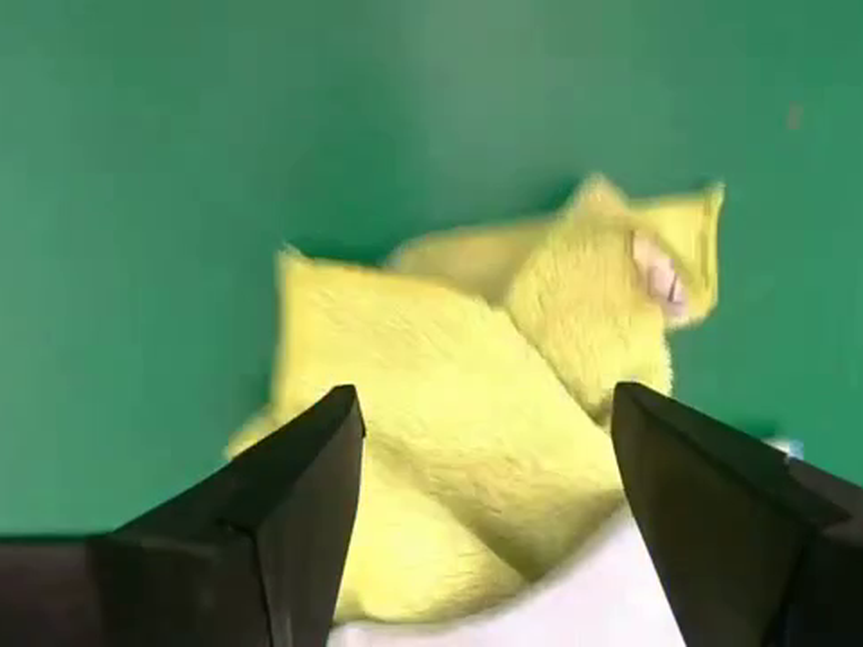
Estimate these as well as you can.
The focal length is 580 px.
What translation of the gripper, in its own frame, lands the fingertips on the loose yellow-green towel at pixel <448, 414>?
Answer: Left by 0.4 cm, down by 3.3 cm, forward by 5.9 cm
